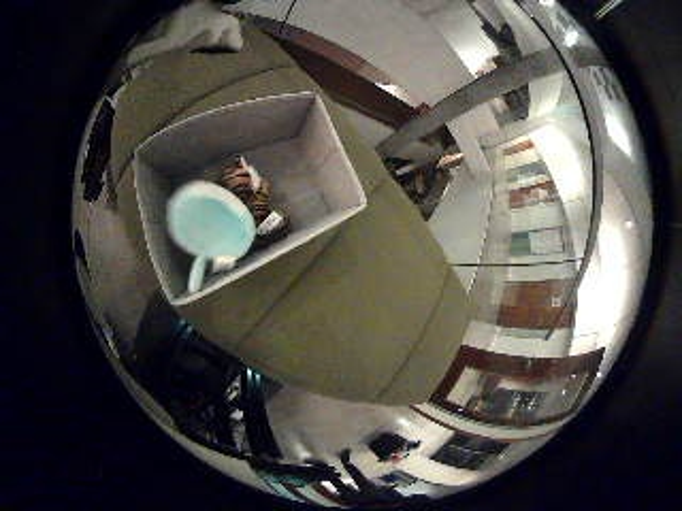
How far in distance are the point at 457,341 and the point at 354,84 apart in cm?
522.1

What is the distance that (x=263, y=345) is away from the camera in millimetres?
274

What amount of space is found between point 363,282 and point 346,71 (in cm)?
499.6

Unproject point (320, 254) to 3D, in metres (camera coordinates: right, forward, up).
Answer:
(-0.103, 0.395, -0.093)

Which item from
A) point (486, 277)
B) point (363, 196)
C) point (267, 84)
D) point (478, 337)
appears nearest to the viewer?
point (363, 196)

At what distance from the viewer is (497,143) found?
405.6 centimetres

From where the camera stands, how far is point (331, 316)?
0.38 m

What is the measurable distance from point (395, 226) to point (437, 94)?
4.39 m

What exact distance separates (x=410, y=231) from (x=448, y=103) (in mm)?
4283

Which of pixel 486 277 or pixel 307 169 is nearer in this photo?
pixel 307 169

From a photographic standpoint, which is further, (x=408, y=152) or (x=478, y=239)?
(x=408, y=152)

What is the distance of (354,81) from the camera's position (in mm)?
3534

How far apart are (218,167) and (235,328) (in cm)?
36.2

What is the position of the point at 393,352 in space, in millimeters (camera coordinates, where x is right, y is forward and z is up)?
(114, 468, -487)

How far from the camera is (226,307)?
25.2cm

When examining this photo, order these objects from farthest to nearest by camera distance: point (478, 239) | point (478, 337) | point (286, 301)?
point (478, 239) > point (478, 337) > point (286, 301)

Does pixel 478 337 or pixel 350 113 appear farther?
pixel 350 113

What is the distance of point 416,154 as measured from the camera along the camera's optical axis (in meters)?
4.88

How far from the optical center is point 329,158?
0.988 feet

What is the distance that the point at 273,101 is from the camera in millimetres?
208

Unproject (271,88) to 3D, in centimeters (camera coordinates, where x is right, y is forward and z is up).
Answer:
(-28.0, 36.9, 40.3)

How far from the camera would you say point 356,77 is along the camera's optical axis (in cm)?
350.6

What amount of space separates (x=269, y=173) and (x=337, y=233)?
0.747 feet
